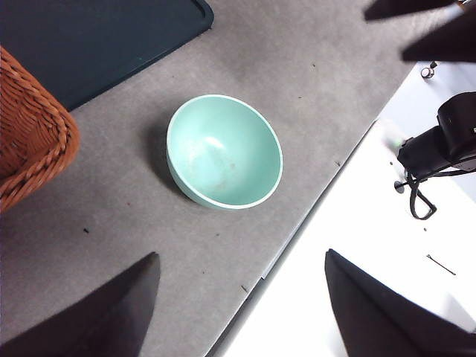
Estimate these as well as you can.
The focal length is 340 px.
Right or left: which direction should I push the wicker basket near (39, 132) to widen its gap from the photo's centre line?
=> left
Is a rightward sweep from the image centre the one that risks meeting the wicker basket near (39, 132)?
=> no
